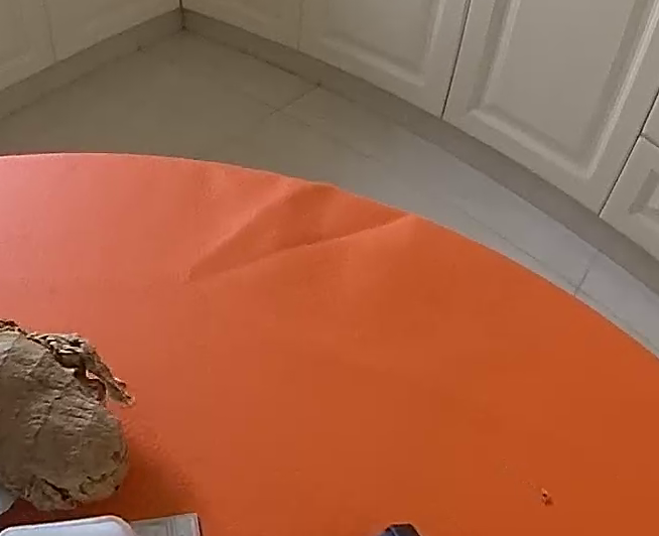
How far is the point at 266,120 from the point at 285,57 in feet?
0.863

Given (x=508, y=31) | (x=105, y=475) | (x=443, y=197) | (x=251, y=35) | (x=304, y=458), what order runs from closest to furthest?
(x=105, y=475)
(x=304, y=458)
(x=508, y=31)
(x=443, y=197)
(x=251, y=35)

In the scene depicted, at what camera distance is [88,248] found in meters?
0.170

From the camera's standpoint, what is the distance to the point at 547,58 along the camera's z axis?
3.893 feet

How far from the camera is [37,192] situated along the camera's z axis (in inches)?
7.23

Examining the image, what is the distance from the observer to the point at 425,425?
0.149 metres

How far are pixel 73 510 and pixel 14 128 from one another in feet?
4.881

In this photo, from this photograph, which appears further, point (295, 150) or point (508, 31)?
point (295, 150)

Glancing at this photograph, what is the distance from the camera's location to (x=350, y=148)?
1439mm

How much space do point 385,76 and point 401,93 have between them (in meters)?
0.057

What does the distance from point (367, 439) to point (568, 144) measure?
127.8cm

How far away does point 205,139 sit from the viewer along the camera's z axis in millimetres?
1397

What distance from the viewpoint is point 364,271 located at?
0.179 metres

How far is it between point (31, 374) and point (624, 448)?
0.151m

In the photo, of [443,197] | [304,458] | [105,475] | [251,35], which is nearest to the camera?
[105,475]

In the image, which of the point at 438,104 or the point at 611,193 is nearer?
the point at 611,193

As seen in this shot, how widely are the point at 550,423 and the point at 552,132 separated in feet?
4.105

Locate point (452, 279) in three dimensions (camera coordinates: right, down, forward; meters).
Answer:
(0.037, 0.003, 0.183)

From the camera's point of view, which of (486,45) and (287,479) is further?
(486,45)

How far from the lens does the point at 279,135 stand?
1436 millimetres

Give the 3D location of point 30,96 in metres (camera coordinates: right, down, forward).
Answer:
(-0.738, -0.471, 1.432)

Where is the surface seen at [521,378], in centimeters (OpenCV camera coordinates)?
(5.4, 2.8, 16.3)

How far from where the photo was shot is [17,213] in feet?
0.580
